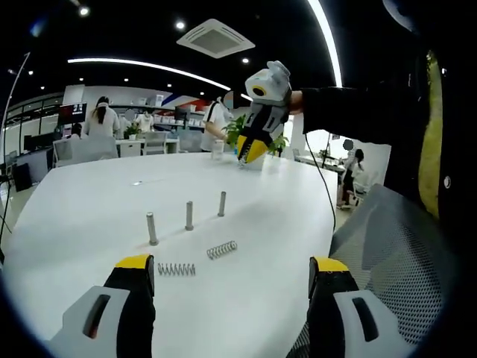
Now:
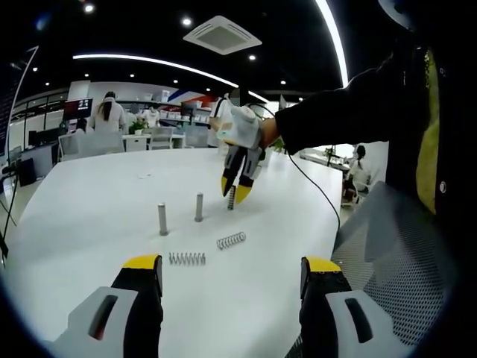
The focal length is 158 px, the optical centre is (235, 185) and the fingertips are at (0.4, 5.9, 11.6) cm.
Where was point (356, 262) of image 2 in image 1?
[353, 267]
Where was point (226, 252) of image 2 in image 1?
[217, 262]
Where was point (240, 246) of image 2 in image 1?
[232, 255]
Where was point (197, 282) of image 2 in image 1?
[187, 293]
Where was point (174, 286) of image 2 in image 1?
[165, 296]
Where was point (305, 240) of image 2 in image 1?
[300, 245]
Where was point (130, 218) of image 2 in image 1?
[121, 227]
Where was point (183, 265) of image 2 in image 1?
[173, 276]
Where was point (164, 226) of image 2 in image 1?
[153, 235]
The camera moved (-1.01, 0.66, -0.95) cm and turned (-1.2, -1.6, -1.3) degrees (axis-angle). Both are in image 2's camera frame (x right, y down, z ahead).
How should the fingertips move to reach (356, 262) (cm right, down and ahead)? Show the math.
In image 1: (353, 267)
Lens distortion: too large to triangulate
Depth ≈ 18.5 cm
Right of the camera ≈ 20.7 cm
Down from the camera ≈ 13.0 cm
From the fingertips = (right, down, depth) − fingertips = (20.7, 13.0, 18.5) − (0.4, 5.9, 11.6) = (20.3, 7.1, 6.9) cm
Between the fingers? no
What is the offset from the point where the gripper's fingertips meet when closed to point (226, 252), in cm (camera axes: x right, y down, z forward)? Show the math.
In image 1: (217, 262)
Lens distortion: small
Without the rotation = (217, 262) rotated by (1.2, 1.6, 1.3) degrees = (220, 257)
Shift in x = 220 − 226 = -6 px, too small to triangulate
Depth ≈ 23.3 cm
Right of the camera ≈ -1.3 cm
Down from the camera ≈ 10.5 cm
From the fingertips = (right, down, depth) − fingertips = (-1.3, 10.5, 23.3) − (0.4, 5.9, 11.6) = (-1.7, 4.6, 11.7) cm
Between the fingers? no
